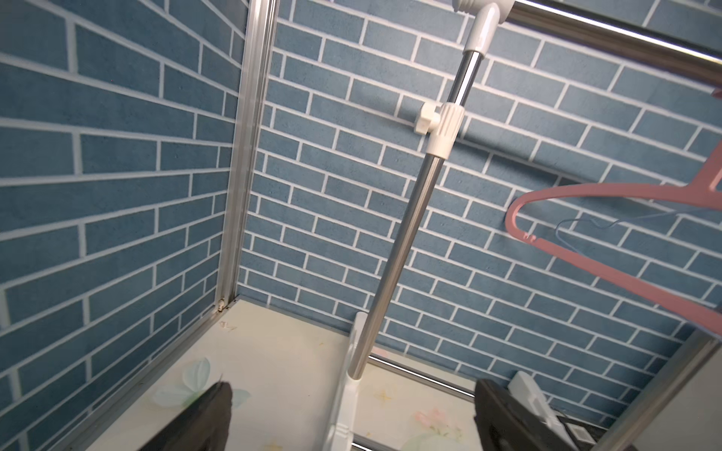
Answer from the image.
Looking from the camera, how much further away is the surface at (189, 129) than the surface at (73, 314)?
Depth difference is 8.4 centimeters.

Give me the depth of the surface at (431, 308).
54.0 centimeters or so.

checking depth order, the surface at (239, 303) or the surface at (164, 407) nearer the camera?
I'd say the surface at (164, 407).

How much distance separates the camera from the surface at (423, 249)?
It's about 51.0 centimeters away.

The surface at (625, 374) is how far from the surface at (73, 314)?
Somewhere around 93.2 centimeters.

